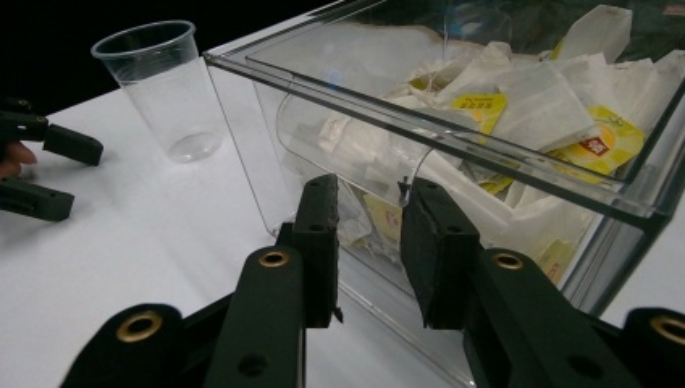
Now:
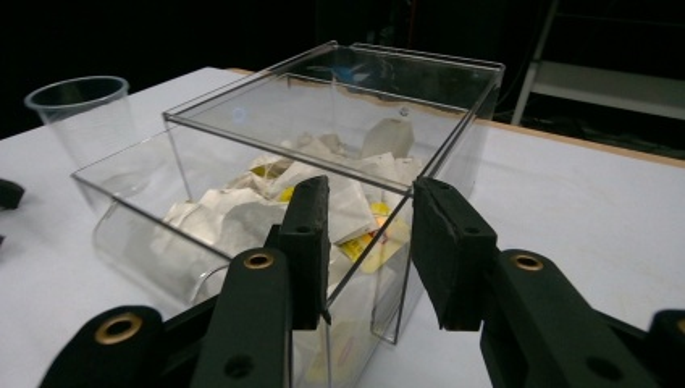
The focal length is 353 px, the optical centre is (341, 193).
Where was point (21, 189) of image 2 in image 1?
[101, 146]
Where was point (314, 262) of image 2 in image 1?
on the gripper
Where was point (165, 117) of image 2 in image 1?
[206, 59]
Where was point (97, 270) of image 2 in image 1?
[154, 242]
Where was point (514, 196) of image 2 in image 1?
out of view
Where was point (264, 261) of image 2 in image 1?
on the gripper
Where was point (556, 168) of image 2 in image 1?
out of view
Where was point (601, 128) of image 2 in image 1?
out of view
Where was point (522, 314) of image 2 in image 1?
on the gripper
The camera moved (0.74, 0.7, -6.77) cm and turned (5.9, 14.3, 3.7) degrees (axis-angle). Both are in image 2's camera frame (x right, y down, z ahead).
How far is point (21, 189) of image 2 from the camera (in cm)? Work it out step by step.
In image 1: (101, 146)
Lens distortion: small
With the camera's turn undone = (101, 146) rotated by (-5.9, -14.3, -3.7) degrees = (-58, 198)
Parallax in x = -58 - 21 = -79 px
Pixels from centre = -58 - 341 = -399 px
Depth = (focal length * move right - pixels from centre * move ahead) / parallax = (353 * 0.74 - (-399) * (-6.77)) / (-79) = (261.22 - 2701.23) / (-79) = -2440.01 / (-79) = 30.9 cm
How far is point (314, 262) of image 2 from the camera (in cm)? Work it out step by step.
In image 1: it moves with the camera, so can't triangulate
Estimated depth: about 7.4 cm
